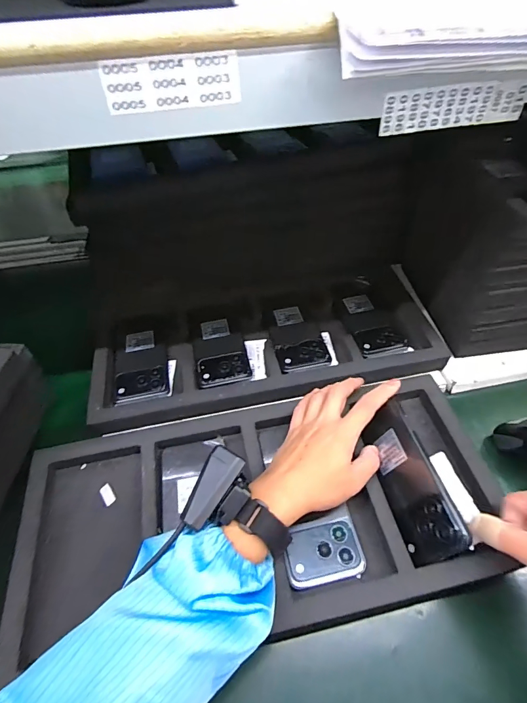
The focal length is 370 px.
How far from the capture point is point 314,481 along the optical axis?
0.345 meters

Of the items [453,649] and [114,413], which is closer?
[453,649]

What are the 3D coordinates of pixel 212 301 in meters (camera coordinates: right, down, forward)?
(-0.080, -0.077, 0.579)

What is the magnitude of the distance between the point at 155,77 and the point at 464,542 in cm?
42.4

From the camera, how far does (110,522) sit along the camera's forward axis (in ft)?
1.240

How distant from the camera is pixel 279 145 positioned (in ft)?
1.762

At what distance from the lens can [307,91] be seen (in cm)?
26.9

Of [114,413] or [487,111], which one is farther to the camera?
[114,413]

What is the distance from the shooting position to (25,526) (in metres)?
0.378

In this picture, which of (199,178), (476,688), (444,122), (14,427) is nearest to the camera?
(444,122)

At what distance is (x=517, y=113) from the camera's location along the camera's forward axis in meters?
0.307

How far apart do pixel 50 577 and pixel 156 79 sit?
16.99 inches

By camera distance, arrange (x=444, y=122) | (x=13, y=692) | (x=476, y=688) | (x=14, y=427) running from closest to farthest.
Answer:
1. (x=13, y=692)
2. (x=444, y=122)
3. (x=476, y=688)
4. (x=14, y=427)

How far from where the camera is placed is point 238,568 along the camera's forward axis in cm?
29.6

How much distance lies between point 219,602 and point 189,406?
9.06 inches

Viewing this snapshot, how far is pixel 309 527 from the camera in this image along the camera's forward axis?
0.375 meters

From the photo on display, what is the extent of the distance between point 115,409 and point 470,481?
421mm

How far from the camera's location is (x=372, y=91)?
0.278 meters

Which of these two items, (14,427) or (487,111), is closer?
(487,111)

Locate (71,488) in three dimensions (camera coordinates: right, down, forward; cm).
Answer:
(-21.4, 15.3, 41.9)

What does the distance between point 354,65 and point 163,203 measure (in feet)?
1.229

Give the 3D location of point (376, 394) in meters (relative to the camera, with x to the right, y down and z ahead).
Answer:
(0.120, 0.045, 0.397)

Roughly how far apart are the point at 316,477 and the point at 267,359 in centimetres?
21.5
